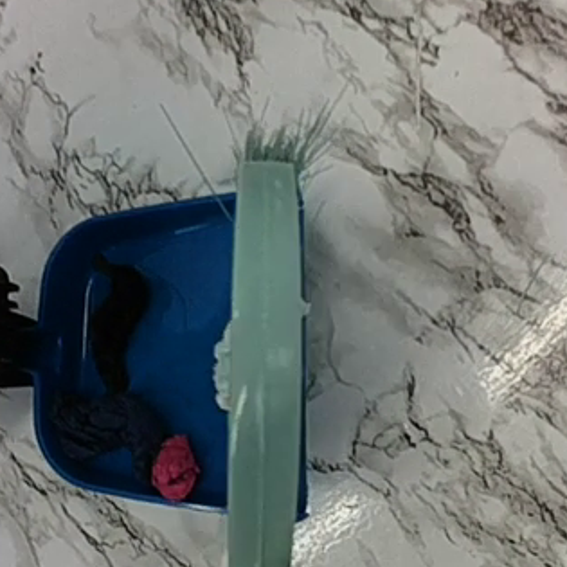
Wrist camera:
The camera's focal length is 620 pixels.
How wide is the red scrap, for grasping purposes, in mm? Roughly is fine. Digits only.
18
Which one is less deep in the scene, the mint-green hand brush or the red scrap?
mint-green hand brush
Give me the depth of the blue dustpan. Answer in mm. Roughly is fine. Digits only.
260
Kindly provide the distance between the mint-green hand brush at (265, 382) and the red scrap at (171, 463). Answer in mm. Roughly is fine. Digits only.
159
